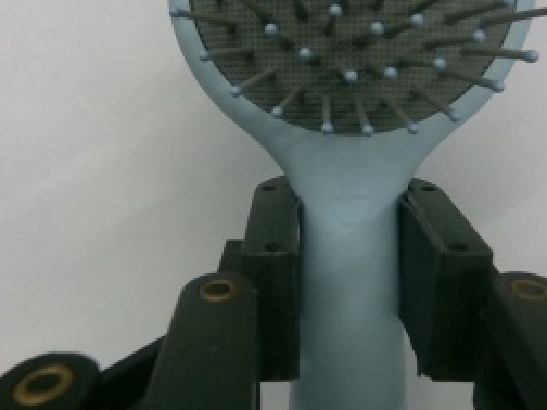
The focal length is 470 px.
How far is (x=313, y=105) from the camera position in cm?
8.2

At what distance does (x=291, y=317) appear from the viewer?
0.255 feet

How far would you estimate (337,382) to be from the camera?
0.291 feet

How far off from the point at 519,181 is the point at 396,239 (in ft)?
0.222

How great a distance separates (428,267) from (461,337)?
1.2 cm

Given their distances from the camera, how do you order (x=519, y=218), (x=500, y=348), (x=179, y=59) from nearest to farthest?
1. (x=500, y=348)
2. (x=519, y=218)
3. (x=179, y=59)

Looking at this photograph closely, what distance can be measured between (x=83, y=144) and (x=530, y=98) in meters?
0.144

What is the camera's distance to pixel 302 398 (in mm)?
93

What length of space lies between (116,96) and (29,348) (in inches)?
3.24

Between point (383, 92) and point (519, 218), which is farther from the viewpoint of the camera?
point (519, 218)

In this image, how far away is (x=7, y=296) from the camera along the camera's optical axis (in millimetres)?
149

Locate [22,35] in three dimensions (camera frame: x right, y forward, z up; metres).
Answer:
(-0.090, 0.171, 0.061)

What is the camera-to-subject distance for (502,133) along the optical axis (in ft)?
0.455

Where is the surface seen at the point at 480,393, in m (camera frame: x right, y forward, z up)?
(0.033, 0.073, -0.030)

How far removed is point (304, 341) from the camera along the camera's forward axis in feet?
0.300

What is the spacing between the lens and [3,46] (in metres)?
0.171

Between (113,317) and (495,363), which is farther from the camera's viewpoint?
(113,317)

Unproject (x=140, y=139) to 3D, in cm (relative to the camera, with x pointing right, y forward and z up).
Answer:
(-4.3, 15.5, 2.1)

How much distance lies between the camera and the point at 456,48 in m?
0.076

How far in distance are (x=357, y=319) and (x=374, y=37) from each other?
5.1cm

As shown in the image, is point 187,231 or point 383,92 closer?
point 383,92

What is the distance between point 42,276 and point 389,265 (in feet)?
0.362

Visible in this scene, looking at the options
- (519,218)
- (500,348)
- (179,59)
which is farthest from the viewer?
(179,59)
